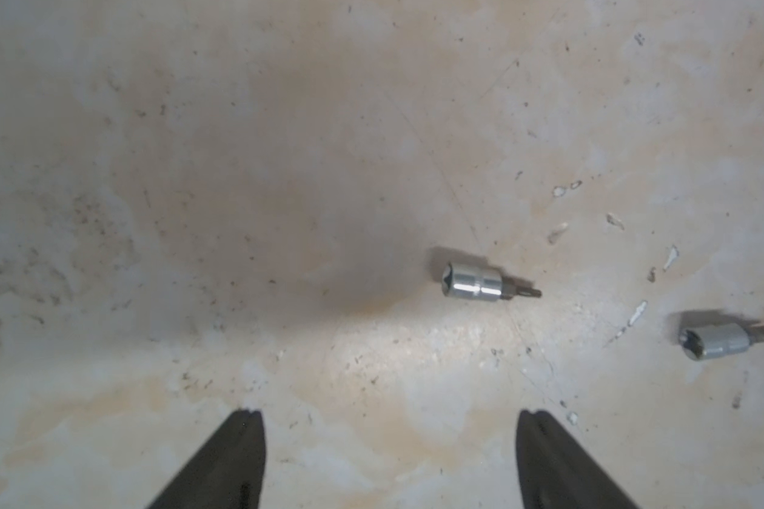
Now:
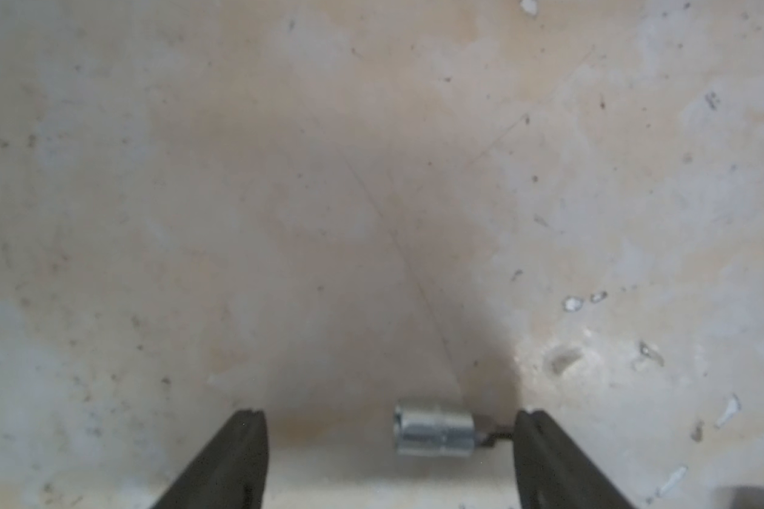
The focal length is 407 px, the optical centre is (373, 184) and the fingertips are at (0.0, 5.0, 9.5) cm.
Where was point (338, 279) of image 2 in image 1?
[393, 190]
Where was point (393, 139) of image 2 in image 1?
[426, 84]
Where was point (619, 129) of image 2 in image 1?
[579, 64]
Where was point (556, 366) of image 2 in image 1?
[551, 239]
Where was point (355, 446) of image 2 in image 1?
[415, 314]
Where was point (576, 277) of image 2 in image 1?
[559, 172]
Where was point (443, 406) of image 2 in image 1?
[480, 267]
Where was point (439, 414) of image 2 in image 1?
[478, 272]
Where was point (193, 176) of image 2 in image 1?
[284, 125]
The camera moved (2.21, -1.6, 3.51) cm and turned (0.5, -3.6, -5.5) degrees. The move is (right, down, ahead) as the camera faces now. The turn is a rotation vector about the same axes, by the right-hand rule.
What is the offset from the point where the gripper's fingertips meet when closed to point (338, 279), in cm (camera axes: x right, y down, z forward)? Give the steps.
Match in image 1: (393, 190)
Lens distortion: small
Without the rotation = (393, 190) rotated by (-0.5, 3.6, 5.5) degrees = (418, 197)
Parallax in y = 197 - 279 = -82 px
Pixels from centre = 197 - 184 = 13 px
Depth = (focal length × move down - pixels from centre × move ahead) / parallax = (407 × (-1.6) - 13 × 3.51) / (-82) = (-651.2 - 45.63) / (-82) = -696.83 / (-82) = 8.5 cm
Right of the camera = (x - centre x) × depth / focal length = (338 - 373) × 8.5 / 407 = -0.7 cm
Down from the camera = (y - centre y) × depth / focal length = (279 - 184) × 8.5 / 407 = 2.0 cm
From the fingertips = (right, down, depth) - fingertips = (-0.7, 2.0, 8.5) - (0.0, 5.0, 9.5) = (-0.7, -3.0, -1.0) cm
Between the fingers? no
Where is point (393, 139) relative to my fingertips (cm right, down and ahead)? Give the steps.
Match in image 1: (426, 84)
Lens distortion: small
Without the rotation = (426, 84) rotated by (-0.5, 3.6, 5.5) degrees = (461, 93)
Parallax in x = 461 - 393 = 68 px
Pixels from centre = 461 - 373 = 88 px
Depth = (focal length × move right - pixels from centre × move ahead) / parallax = (407 × 2.21 - 88 × 3.51) / 68 = (899.47 - 308.88) / 68 = 590.59 / 68 = 8.7 cm
Right of the camera = (x - centre x) × depth / focal length = (393 - 373) × 8.7 / 407 = 0.4 cm
Down from the camera = (y - centre y) × depth / focal length = (139 - 184) × 8.7 / 407 = -1.0 cm
From the fingertips = (right, down, depth) - fingertips = (0.4, -1.0, 8.7) - (0.0, 5.0, 9.5) = (0.4, -6.0, -0.8) cm
Between the fingers? no
